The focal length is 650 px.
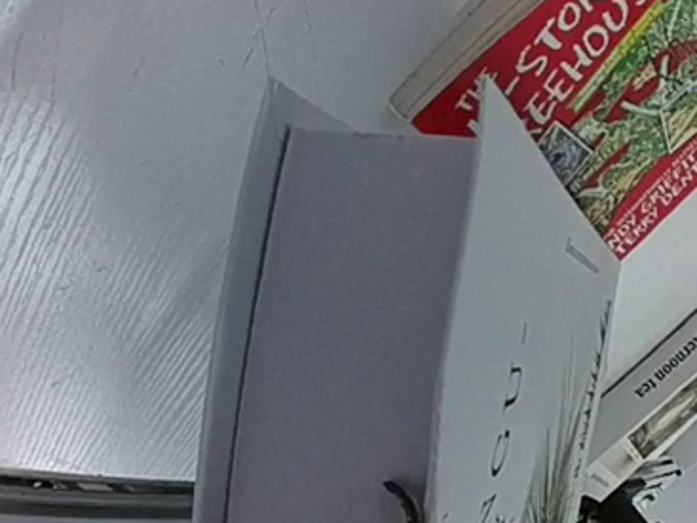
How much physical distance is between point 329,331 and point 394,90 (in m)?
0.14

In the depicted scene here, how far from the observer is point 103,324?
0.24m

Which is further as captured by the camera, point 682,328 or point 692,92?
point 682,328

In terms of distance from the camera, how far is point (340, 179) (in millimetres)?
113

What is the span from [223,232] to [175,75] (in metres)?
0.07

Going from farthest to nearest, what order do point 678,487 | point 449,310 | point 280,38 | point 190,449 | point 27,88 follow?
point 678,487
point 190,449
point 280,38
point 27,88
point 449,310

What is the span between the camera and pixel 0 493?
275 millimetres

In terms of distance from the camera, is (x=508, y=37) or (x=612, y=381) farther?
(x=612, y=381)

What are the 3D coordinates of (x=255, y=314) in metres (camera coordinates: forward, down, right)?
(0.119, 0.010, -0.017)

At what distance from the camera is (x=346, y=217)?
0.366 feet

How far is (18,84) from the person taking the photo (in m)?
0.17

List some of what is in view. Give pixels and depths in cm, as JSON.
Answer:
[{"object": "red paperback", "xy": [618, 71], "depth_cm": 24.6}, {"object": "white plant-cover book", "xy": [354, 358], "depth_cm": 10.6}]

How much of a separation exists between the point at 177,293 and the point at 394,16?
133 millimetres

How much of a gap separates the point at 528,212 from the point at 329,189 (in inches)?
1.64

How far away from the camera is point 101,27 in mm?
172

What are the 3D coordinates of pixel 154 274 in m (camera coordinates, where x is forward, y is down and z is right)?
(0.239, 0.005, -0.074)

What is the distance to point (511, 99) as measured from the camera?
0.774ft

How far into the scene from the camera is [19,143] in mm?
183
